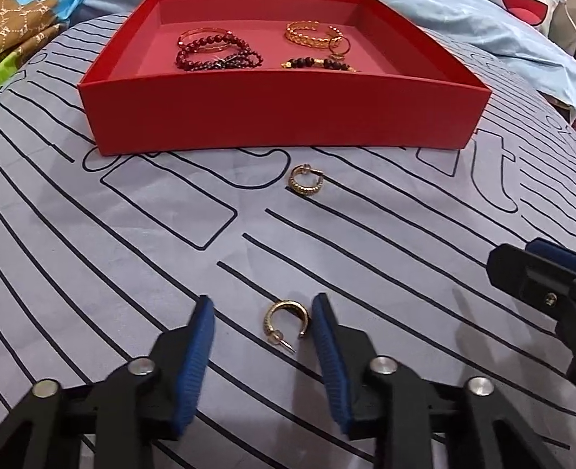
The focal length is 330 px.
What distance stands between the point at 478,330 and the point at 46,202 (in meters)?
0.227

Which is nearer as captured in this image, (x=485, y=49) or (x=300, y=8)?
(x=300, y=8)

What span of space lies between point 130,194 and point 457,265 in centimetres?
16.9

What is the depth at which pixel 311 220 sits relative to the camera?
0.159 metres

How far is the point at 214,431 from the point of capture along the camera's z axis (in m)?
0.100

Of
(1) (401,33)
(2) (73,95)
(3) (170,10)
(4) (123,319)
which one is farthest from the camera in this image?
(3) (170,10)

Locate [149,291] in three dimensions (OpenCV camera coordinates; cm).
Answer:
(-5.7, 2.4, 12.8)

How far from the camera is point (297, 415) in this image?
0.107 meters

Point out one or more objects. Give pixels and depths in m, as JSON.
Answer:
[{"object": "earring", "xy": [286, 324], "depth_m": 0.128}, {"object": "tray", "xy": [282, 121], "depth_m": 0.170}]

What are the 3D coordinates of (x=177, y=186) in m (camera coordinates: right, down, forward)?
(-0.056, -0.024, 0.161)

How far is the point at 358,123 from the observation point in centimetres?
17.8

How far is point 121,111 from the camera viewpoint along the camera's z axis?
0.145 meters

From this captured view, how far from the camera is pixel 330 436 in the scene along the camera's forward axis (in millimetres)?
103

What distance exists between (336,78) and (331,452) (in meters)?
0.162

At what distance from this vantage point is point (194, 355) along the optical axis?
8.5 cm

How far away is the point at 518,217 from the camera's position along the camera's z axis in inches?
7.03

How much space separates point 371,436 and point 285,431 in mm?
44

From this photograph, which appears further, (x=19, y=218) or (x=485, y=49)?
(x=485, y=49)
